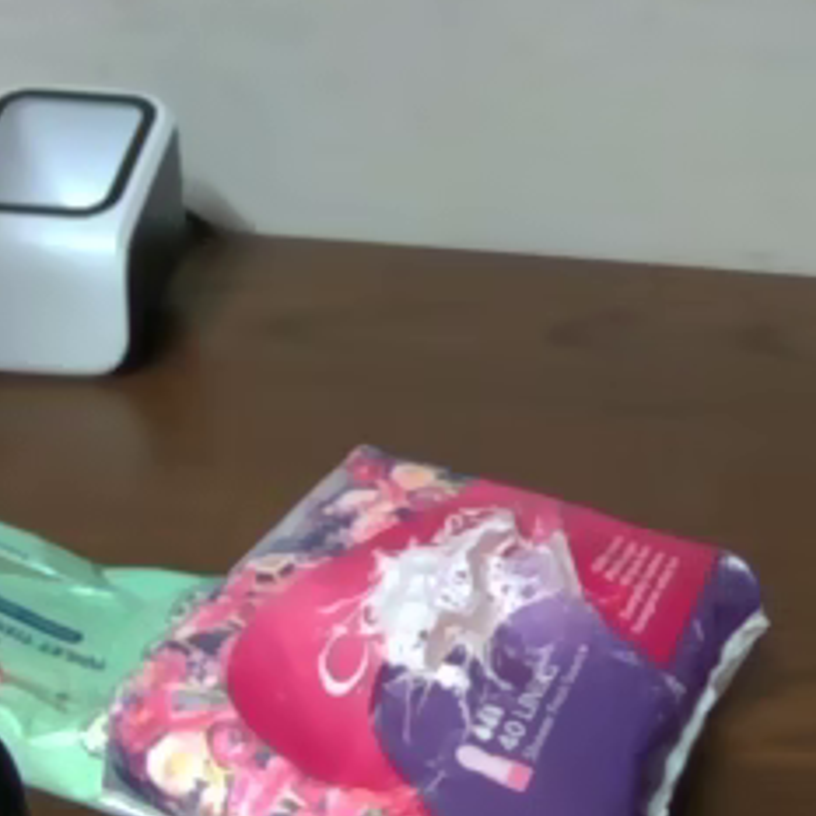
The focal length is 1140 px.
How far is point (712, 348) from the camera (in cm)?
53.1
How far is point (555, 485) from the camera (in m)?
0.43
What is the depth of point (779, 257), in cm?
61.1
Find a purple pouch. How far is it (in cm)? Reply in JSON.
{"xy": [408, 716], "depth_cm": 24.6}
